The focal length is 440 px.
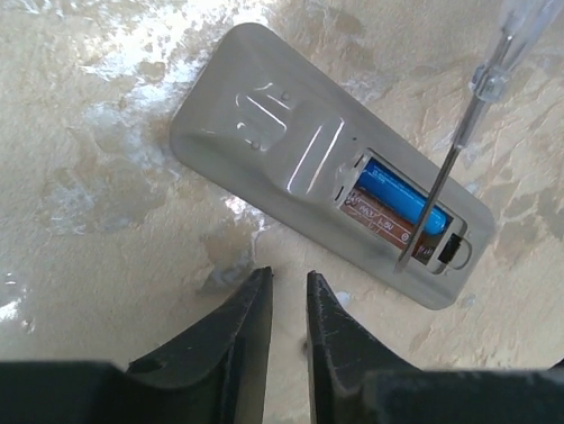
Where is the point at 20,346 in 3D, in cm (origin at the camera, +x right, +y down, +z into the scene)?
(-8.2, 4.3, 14.3)

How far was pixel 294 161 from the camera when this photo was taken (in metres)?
0.14

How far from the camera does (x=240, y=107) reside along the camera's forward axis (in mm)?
131

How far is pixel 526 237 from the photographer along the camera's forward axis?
20.7cm

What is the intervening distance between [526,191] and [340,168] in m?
0.11

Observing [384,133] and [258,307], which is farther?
[384,133]

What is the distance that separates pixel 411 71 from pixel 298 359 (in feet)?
0.41

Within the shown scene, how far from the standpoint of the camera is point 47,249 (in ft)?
0.46

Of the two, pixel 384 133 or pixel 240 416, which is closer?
pixel 240 416

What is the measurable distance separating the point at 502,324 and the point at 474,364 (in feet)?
0.08

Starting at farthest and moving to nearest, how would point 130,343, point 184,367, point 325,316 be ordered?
point 130,343 > point 325,316 > point 184,367

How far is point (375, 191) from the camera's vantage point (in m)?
0.15

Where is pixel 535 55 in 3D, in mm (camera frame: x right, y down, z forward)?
(113, -70, 186)

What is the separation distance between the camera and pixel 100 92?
13.6 cm

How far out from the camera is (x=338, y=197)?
5.72 inches

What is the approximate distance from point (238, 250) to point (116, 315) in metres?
0.05

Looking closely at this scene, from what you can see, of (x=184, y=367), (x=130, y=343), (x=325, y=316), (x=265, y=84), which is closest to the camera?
(x=184, y=367)

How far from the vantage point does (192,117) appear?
12.9cm

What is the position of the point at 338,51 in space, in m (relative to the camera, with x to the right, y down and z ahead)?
(0.021, -0.058, 0.157)

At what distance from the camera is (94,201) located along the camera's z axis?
0.14 m

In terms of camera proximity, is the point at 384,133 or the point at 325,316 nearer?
the point at 325,316

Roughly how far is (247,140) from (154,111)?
1.31 inches

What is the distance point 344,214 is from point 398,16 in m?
0.08
